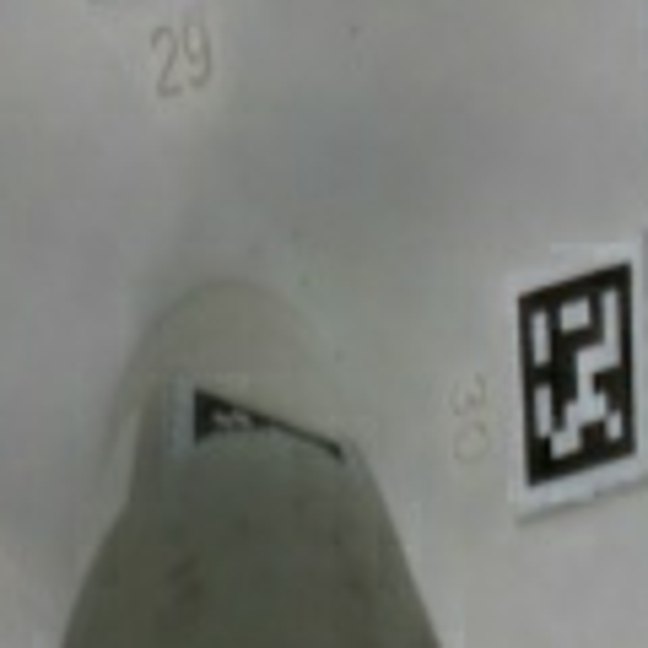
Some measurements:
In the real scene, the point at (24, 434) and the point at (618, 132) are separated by 0.102 metres, point to point.
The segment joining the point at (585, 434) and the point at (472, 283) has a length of 0.026 metres.
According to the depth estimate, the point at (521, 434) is 0.150 metres from the camera.
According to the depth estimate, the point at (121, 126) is 0.134 metres from the camera.
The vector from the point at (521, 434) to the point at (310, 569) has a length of 0.089 metres.
